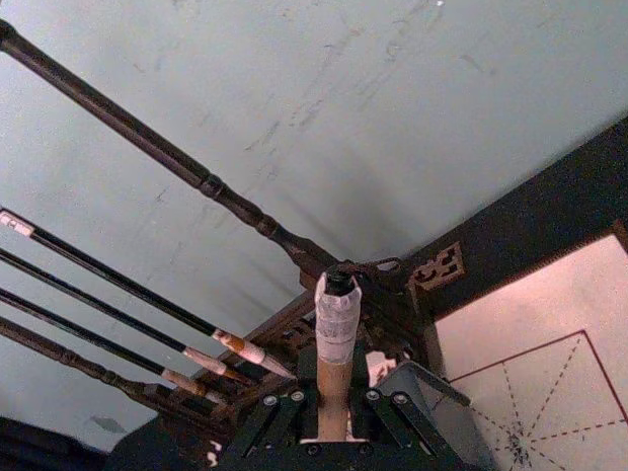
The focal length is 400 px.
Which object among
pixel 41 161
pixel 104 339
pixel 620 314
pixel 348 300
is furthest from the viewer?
pixel 41 161

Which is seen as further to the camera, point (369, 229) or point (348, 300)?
point (369, 229)

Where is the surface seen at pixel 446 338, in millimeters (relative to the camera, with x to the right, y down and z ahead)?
(99, 77, 297)

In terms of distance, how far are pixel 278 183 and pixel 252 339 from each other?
138 mm

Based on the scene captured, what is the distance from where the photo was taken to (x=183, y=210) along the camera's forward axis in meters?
0.39

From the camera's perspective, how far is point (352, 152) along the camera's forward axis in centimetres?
33.3

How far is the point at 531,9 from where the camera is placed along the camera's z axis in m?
0.25

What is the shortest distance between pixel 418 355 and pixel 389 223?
5.53 inches

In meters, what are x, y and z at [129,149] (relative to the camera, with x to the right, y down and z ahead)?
(-0.164, -0.077, 0.352)

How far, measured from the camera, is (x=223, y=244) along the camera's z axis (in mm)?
420

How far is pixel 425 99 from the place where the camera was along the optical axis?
0.975 ft

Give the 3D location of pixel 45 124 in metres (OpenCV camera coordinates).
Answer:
(-0.233, -0.097, 0.341)

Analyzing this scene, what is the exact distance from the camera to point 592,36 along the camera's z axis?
0.849 ft

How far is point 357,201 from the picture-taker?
0.36 m

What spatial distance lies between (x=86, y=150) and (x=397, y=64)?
278mm

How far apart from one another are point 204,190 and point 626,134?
28.9 cm

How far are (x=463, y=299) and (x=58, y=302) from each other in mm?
505

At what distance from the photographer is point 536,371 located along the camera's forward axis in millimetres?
231

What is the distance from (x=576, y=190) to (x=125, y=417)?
2.690 ft

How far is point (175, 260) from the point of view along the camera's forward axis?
444mm

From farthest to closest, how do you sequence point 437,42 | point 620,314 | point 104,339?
point 104,339, point 437,42, point 620,314

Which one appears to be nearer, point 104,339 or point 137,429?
point 104,339

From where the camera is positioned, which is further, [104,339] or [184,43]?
[104,339]
